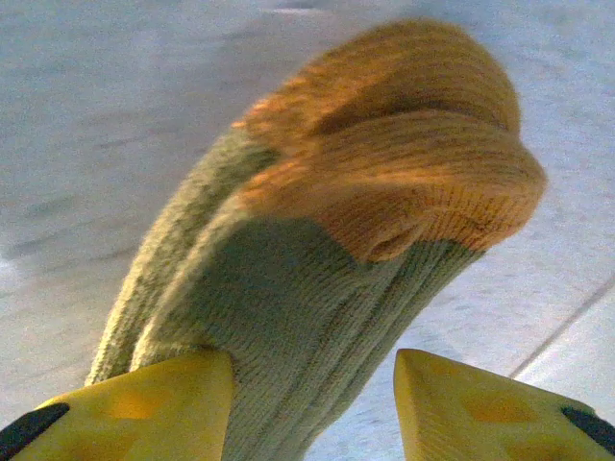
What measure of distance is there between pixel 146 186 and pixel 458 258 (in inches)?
3.42

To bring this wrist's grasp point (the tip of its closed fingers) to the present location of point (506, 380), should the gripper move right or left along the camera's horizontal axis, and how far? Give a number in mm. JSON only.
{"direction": "right", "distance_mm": 37}

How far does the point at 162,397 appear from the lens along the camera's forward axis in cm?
6.9

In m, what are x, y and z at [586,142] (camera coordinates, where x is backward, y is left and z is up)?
(-0.126, -0.095, 0.030)

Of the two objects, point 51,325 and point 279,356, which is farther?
point 279,356

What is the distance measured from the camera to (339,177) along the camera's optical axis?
0.077 m

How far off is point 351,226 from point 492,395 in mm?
44

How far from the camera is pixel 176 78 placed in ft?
0.200

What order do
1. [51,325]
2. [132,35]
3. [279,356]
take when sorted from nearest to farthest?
[132,35]
[51,325]
[279,356]

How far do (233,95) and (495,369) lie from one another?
217 mm

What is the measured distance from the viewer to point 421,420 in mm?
72

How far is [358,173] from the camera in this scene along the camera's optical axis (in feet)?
0.254

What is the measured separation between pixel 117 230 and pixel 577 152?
142 mm

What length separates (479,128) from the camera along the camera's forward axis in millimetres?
82

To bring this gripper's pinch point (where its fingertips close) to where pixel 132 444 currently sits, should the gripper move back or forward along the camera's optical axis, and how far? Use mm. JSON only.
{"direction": "back", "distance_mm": 36}

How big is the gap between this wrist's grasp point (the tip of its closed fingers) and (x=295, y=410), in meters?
0.036

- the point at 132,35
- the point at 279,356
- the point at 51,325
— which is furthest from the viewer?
the point at 279,356

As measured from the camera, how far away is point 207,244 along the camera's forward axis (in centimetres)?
7.6

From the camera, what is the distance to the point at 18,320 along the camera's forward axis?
2.82 inches

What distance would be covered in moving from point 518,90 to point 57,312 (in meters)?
0.121

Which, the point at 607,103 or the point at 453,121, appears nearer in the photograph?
the point at 453,121

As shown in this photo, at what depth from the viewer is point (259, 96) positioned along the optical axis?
6.9 centimetres

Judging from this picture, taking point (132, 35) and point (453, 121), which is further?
point (453, 121)

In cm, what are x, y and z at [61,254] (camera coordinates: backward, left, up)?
(-6.8, 4.5, -0.4)

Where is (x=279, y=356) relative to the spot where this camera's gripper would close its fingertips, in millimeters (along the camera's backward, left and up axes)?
(-8, 9, 0)

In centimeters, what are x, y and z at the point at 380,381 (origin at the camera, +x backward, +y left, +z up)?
(-15.6, -3.0, -6.4)
